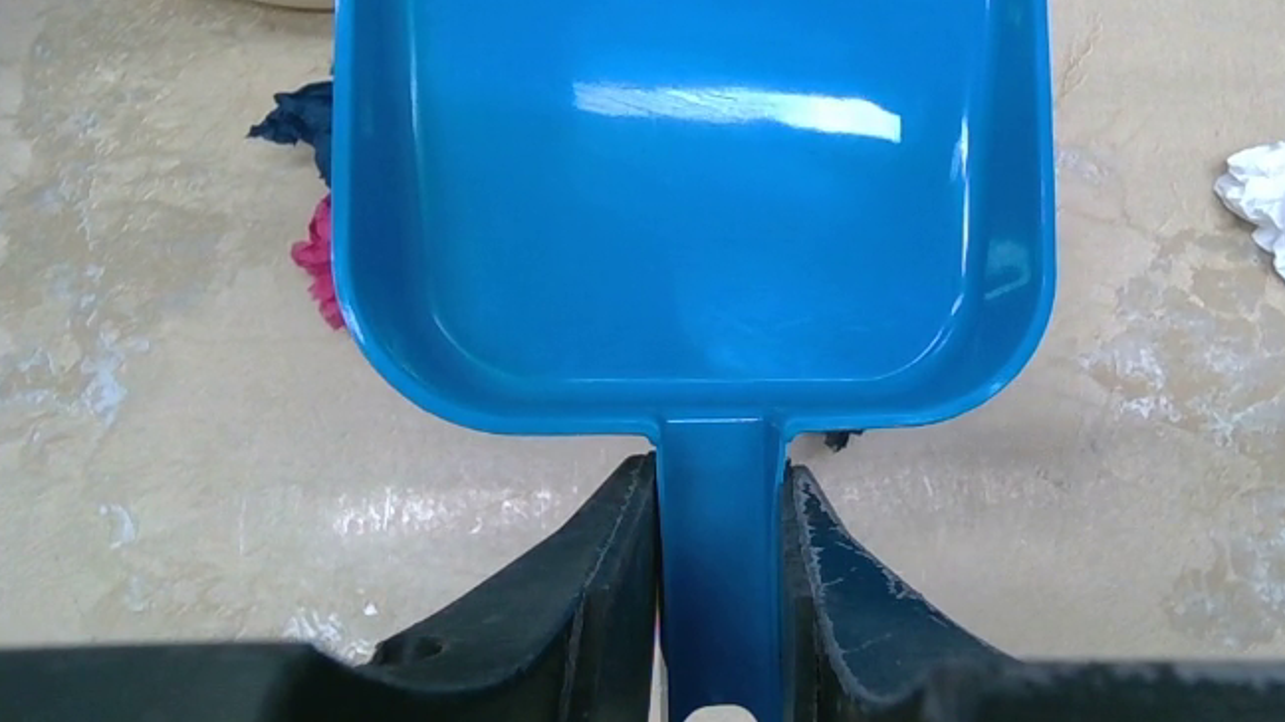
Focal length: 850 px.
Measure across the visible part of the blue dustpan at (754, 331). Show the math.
Actual size ≈ 10.7 cm
Endpoints: (353, 331), (1042, 331)
Size in pixels = 1042 - 353 = 689 px
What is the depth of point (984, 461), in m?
0.286
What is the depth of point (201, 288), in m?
0.283
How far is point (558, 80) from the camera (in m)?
0.150
